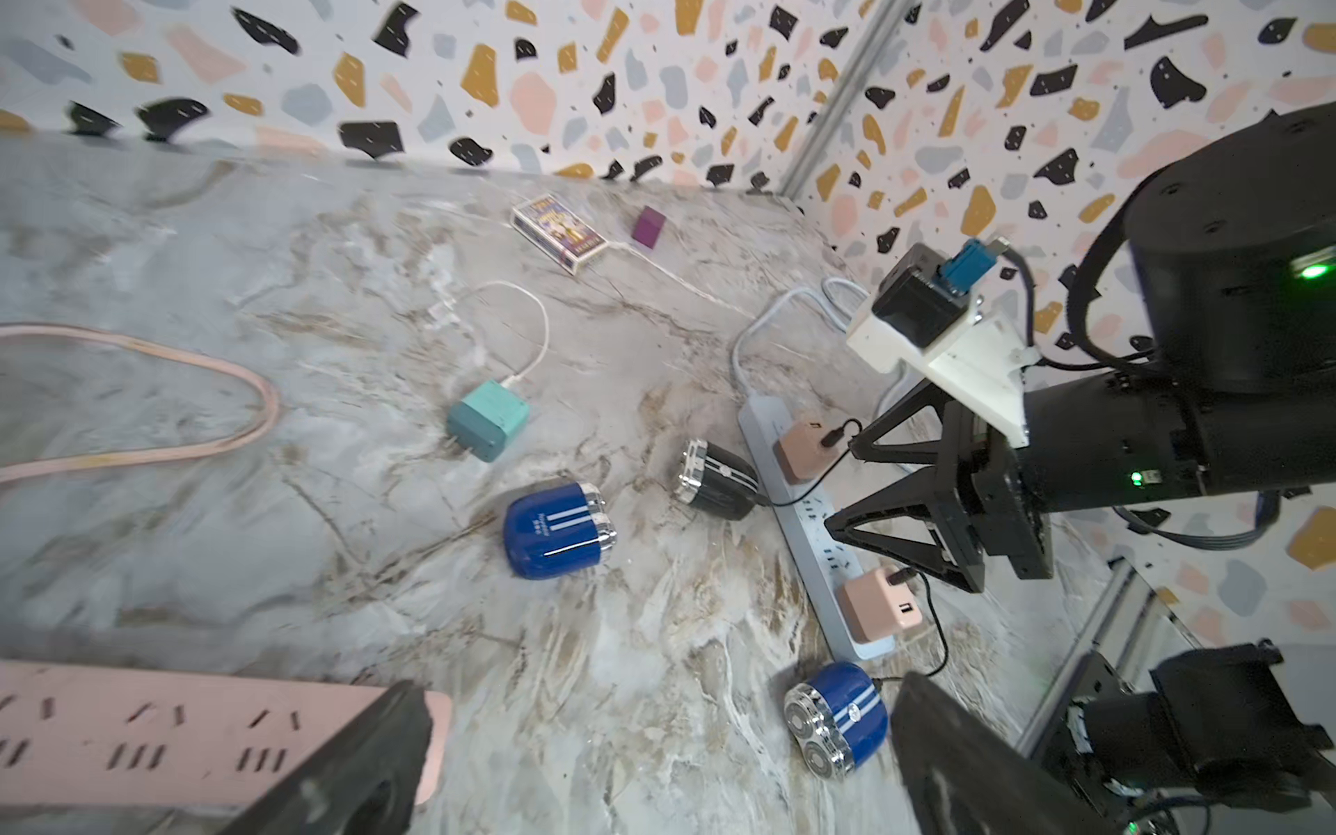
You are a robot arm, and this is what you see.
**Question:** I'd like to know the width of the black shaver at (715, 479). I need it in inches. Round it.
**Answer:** About 2 in across.

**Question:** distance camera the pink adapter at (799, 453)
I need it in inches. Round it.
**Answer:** I'd estimate 16 in.

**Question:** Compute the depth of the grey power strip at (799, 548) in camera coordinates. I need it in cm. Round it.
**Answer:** The grey power strip at (799, 548) sits about 39 cm away.

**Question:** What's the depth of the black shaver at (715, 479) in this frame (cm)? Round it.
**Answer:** That's 37 cm.

